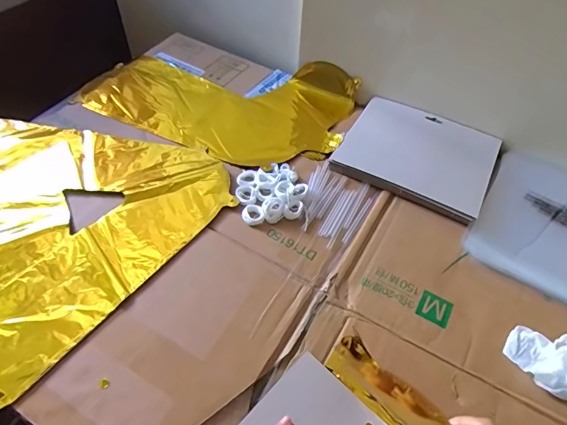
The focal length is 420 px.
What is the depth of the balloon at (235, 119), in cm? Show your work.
Endpoints: (77, 101), (353, 110)
Real size ≈ 41.1 cm
Apparent size = sqrt((353 - 77)^2 + (110 - 101)^2) = 276 px
Depth = focal length * real size / apparent size = 420 * 41.1 / 276 = 62.5 cm
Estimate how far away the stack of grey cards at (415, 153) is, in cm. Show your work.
Endpoints: (346, 132), (487, 189)
Real size ≈ 20.8 cm
Apparent size = sqrt((487 - 346)^2 + (189 - 132)^2) = 152 px
Depth = focal length * real size / apparent size = 420 * 20.8 / 152 = 57.5 cm
